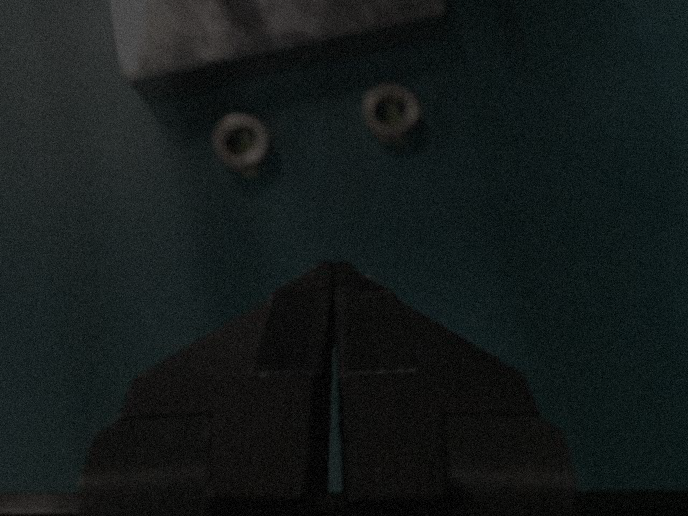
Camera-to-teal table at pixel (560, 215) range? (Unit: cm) Close to 31.5 cm.
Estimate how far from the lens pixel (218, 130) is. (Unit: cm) Looks like 32.2 cm.
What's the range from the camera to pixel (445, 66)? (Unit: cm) 33.1 cm.
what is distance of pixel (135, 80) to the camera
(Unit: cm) I'd estimate 31.8 cm.
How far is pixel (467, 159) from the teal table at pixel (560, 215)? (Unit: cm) ~4.9 cm
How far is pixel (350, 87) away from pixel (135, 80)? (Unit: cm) About 9.9 cm, straight-line.
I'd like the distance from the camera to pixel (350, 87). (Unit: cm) Pixel (350, 87) sits about 33.3 cm away.
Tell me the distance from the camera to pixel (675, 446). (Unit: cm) 29.6 cm or so.
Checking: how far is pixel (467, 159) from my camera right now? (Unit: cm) It's 32.2 cm away.
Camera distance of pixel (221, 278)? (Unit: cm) Close to 32.1 cm.
